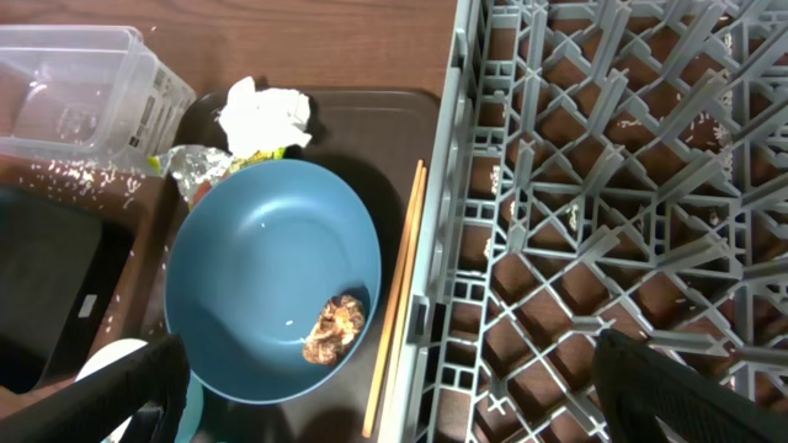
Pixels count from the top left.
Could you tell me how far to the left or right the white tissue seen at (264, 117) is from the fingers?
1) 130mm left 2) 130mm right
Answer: 1
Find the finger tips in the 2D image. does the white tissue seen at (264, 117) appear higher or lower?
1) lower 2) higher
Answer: 2
